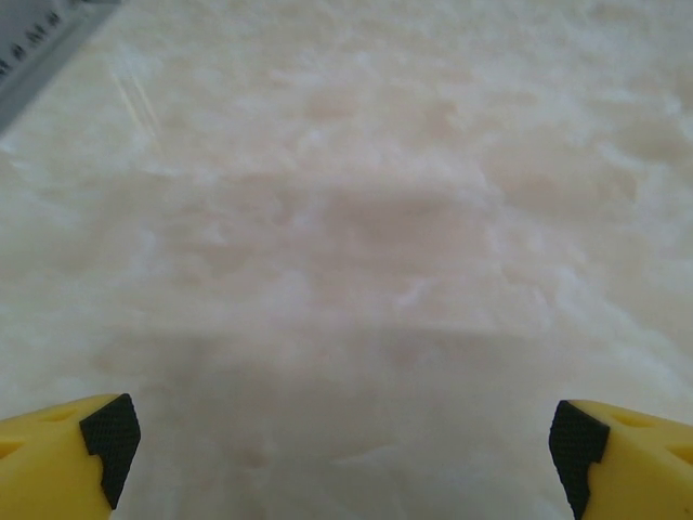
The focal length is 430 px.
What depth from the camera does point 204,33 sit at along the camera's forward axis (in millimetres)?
298

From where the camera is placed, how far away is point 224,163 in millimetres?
217

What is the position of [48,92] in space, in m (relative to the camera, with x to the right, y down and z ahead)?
(-0.180, -0.105, 0.260)

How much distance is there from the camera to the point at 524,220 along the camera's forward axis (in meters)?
0.190

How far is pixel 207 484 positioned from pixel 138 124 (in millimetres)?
197

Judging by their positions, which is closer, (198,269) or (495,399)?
(495,399)

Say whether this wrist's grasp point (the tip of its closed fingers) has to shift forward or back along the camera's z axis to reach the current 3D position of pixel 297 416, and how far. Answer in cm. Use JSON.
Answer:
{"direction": "forward", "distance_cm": 4.9}

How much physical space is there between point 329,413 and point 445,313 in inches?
2.28

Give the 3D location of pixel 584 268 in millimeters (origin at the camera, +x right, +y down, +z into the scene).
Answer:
(101, 2, 175)

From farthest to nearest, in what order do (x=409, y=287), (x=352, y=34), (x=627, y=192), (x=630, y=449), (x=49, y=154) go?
(x=352, y=34) > (x=49, y=154) > (x=627, y=192) > (x=409, y=287) > (x=630, y=449)

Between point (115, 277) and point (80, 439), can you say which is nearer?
point (80, 439)

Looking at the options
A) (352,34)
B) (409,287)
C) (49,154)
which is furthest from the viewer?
(352,34)

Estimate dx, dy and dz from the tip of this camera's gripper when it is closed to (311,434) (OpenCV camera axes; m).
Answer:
(-0.010, 0.022, 0.046)

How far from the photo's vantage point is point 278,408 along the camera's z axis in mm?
145

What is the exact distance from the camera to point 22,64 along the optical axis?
0.319 meters

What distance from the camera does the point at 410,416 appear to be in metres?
0.142

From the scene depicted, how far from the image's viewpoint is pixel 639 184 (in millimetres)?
202

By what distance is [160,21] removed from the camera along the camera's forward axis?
1.020 ft

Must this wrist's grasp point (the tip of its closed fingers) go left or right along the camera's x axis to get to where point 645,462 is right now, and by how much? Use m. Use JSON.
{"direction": "right", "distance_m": 0.047}

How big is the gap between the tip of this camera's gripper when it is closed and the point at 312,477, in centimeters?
5.1

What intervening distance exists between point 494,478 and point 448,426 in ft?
0.065

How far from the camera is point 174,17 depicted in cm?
31.3

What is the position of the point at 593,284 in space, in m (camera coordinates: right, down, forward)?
(0.103, 0.008, 0.170)

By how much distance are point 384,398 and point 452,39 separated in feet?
0.811

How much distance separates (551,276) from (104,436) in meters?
0.163

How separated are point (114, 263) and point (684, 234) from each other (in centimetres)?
24.8

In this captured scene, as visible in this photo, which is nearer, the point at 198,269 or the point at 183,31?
the point at 198,269
